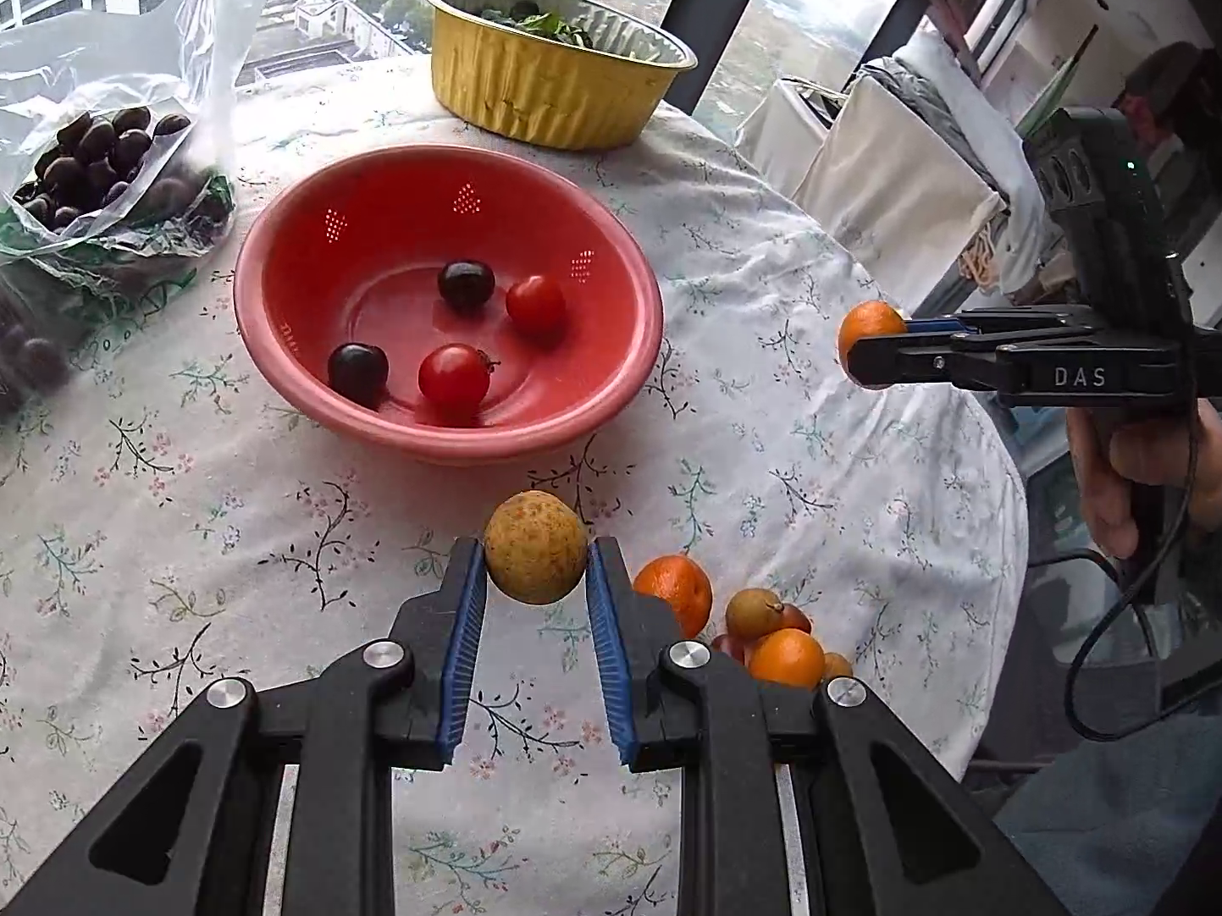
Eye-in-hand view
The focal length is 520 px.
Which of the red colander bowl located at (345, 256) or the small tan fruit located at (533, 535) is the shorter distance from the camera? the small tan fruit
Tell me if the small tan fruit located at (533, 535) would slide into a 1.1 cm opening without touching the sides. nope
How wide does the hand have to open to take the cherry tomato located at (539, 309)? 3.0 cm
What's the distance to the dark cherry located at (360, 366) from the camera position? 22.6 cm
